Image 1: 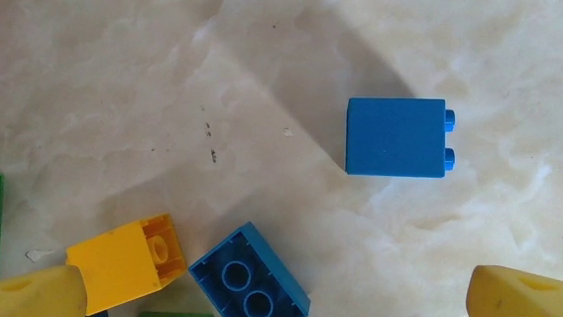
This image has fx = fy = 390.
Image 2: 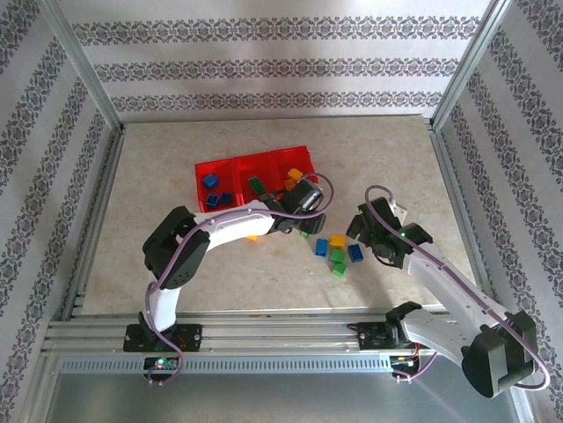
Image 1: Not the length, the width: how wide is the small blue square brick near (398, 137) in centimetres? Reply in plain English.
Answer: To grasp the small blue square brick near (398, 137), the gripper must open about 3.9 cm.
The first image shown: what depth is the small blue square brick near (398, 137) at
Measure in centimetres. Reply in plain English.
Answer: The scene depth at the small blue square brick near (398, 137) is 15.6 cm.
